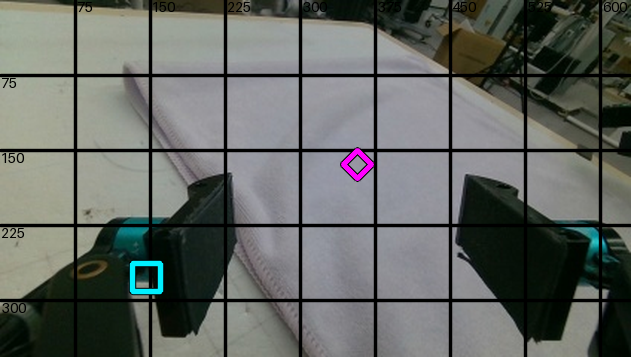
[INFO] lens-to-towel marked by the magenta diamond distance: 24 cm.
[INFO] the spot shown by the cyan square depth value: 7 cm.
